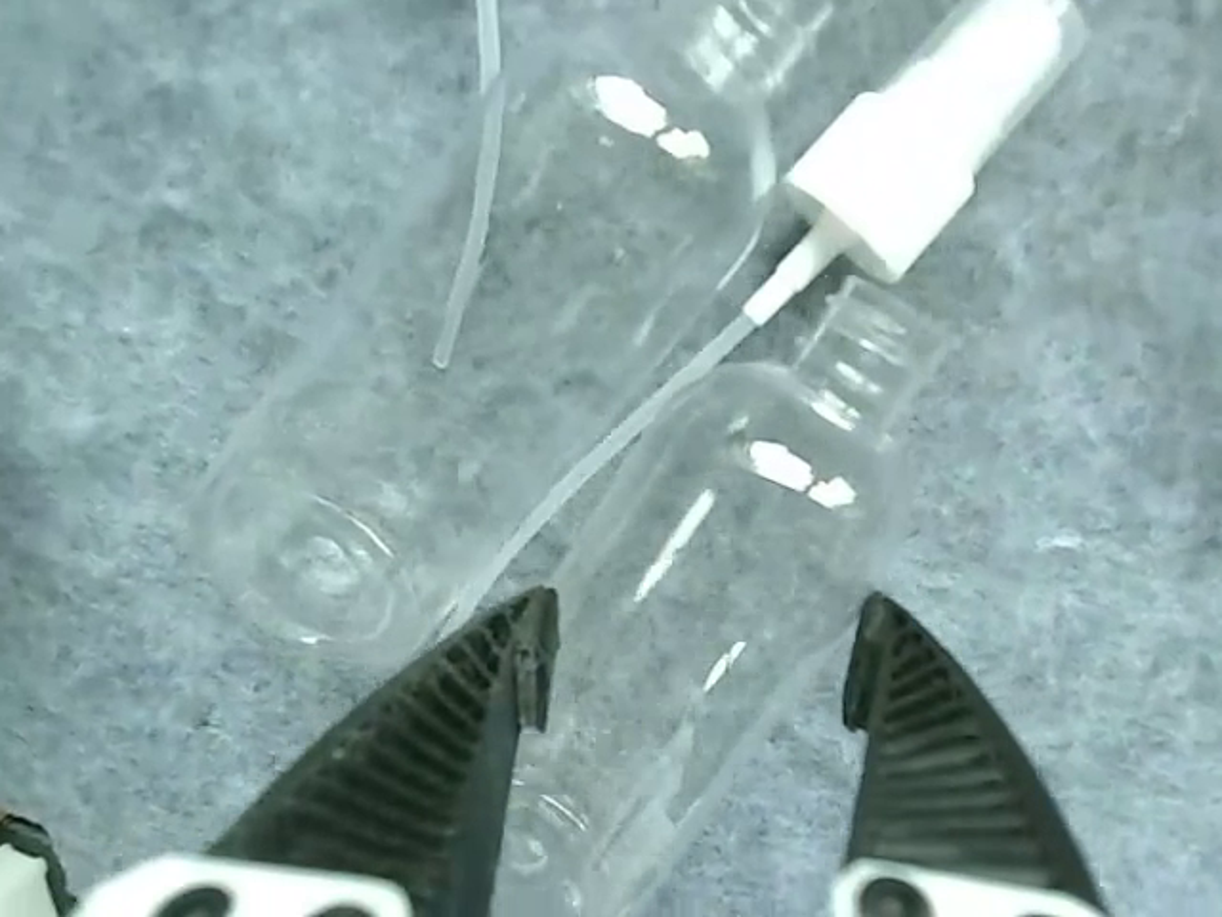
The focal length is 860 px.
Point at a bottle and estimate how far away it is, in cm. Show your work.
Pixel: (718, 568)
Endpoints: (579, 529), (809, 677)
Span in the image = √((809 - 579)² + (677 - 529)²) = 274 px
Physical span ≈ 4.8 cm
Distance from the camera = focal length · physical span / span in the image = 860 · 4.8 / 274 = 15.1 cm
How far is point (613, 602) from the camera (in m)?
0.153
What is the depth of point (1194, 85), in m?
0.127
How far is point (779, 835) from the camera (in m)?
0.160
